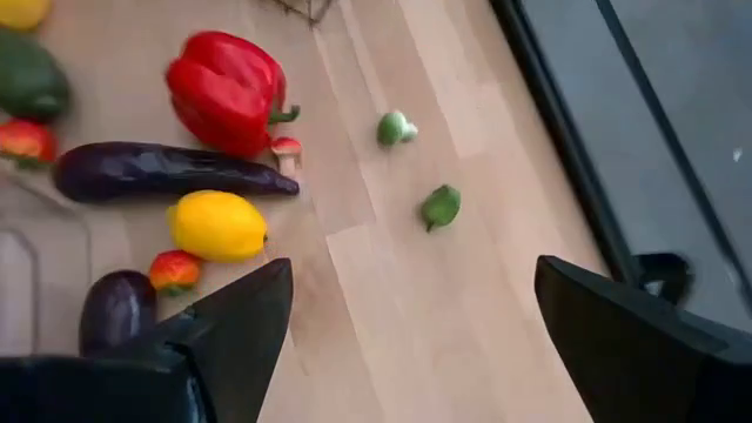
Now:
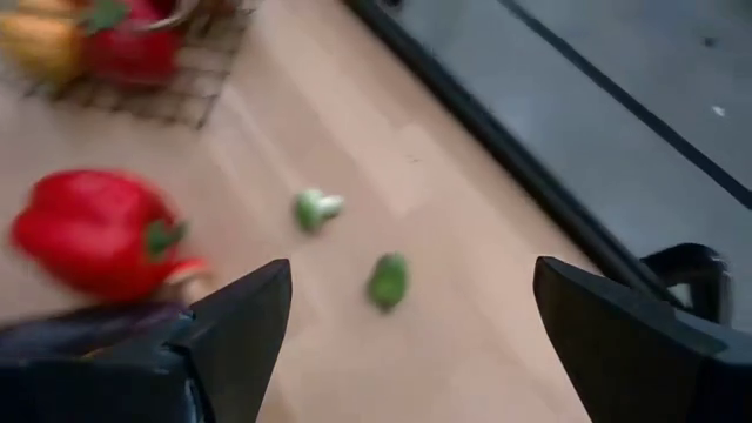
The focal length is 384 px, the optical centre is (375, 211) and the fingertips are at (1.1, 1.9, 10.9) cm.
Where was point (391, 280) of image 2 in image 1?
[444, 207]
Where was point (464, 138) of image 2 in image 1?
[531, 111]
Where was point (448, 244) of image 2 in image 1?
[492, 194]
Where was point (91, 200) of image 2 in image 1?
[235, 65]
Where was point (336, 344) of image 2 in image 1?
[385, 244]
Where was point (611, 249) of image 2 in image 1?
[616, 239]
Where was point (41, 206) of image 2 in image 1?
[192, 57]
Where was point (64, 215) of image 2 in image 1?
[212, 71]
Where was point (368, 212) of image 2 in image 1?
[435, 146]
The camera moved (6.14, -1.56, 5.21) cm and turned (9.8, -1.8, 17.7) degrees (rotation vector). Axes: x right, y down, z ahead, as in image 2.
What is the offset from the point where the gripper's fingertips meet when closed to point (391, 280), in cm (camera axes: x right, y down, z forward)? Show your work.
Match in image 1: (444, 207)
Lens distortion: small
Corrected for the turn = (444, 207) rotated by (-9.8, 1.8, -17.7) degrees = (463, 249)
Parallax in x = 463 - 391 = 72 px
Pixels from centre = 463 - 375 = 88 px
Depth = (focal length * move right - pixels from centre * move ahead) / parallax = (384 * 6.14 - 88 * 5.21) / 72 = (2357.76 - 458.48) / 72 = 1899.28 / 72 = 26.4 cm
Right of the camera = (x - centre x) * depth / focal length = (391 - 375) * 26.4 / 384 = 1.1 cm
Down from the camera = (y - centre y) * depth / focal length = (280 - 211) * 26.4 / 384 = 4.7 cm
Offset = (right, down, depth) - fingertips = (1.1, 4.7, 26.4) - (1.1, 1.9, 10.9) = (0.0, 2.8, 15.5) cm
Between the fingers? no
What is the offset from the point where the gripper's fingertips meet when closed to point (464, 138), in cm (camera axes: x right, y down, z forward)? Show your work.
Match in image 1: (531, 111)
Lens distortion: small
Corrected for the turn = (531, 111) rotated by (-9.8, 1.8, -17.7) degrees = (512, 134)
Parallax in x = 512 - 464 = 48 px
Pixels from centre = 512 - 375 = 137 px
Depth = (focal length * move right - pixels from centre * move ahead) / parallax = (384 * 6.14 - 137 * 5.21) / 48 = (2357.76 - 713.77) / 48 = 1643.99 / 48 = 34.2 cm
Right of the camera = (x - centre x) * depth / focal length = (464 - 375) * 34.2 / 384 = 7.9 cm
Down from the camera = (y - centre y) * depth / focal length = (138 - 211) * 34.2 / 384 = -6.5 cm
Offset = (right, down, depth) - fingertips = (7.9, -6.5, 34.2) - (1.1, 1.9, 10.9) = (6.8, -8.4, 23.3) cm
Between the fingers? no
